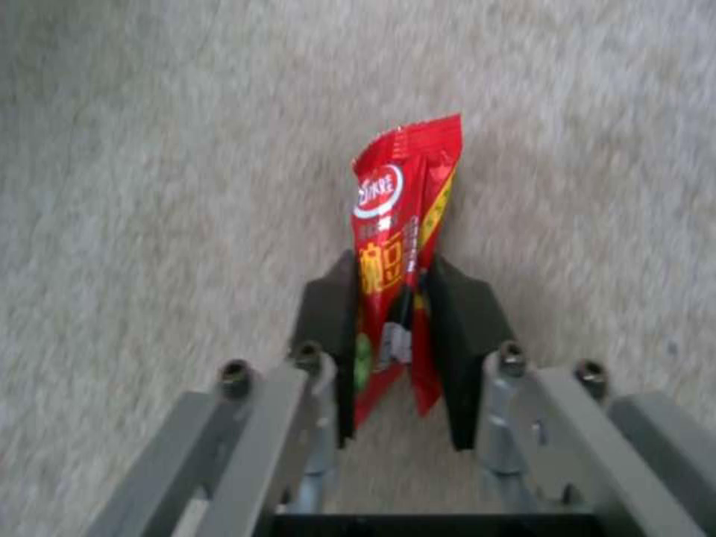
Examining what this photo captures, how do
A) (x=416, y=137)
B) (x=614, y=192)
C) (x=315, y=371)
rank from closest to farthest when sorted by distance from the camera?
(x=315, y=371), (x=416, y=137), (x=614, y=192)

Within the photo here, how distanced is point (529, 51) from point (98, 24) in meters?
0.172

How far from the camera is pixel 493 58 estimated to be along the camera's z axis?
0.139 meters

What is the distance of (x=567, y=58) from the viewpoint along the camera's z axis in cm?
13.8

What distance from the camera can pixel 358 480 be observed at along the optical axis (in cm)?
14.0

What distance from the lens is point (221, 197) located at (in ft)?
0.463

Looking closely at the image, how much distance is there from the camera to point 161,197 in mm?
142

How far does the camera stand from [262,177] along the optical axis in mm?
141

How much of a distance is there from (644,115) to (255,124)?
15.0 cm

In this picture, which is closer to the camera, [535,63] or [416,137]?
[416,137]

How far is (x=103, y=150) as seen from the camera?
14.3 centimetres

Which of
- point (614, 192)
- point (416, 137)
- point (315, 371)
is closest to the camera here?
point (315, 371)

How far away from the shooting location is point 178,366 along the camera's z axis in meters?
0.140

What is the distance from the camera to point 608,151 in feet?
0.448

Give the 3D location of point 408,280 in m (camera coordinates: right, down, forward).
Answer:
(0.015, 0.003, 0.113)

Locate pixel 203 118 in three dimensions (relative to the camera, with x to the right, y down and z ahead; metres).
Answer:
(-0.062, -0.044, 0.142)

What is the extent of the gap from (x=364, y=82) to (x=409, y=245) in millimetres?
59

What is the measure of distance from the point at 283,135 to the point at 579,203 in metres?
0.115

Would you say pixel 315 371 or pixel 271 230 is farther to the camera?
pixel 271 230

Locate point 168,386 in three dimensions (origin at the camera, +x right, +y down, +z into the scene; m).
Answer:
(-0.074, 0.035, 0.140)

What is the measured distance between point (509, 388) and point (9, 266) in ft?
0.615

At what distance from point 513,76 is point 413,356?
91 mm
